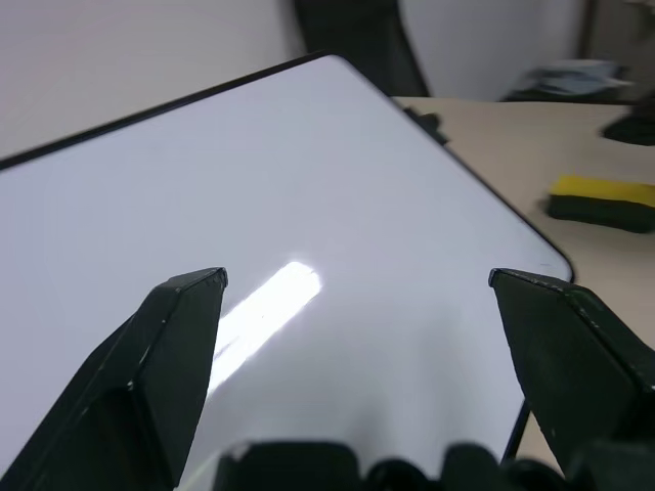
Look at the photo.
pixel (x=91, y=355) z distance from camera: 6.4 centimetres
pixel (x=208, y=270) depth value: 10.2 centimetres
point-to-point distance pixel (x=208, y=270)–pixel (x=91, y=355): 4.0 centimetres
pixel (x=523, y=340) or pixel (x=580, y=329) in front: Pixel (x=580, y=329)
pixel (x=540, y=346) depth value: 8.3 centimetres
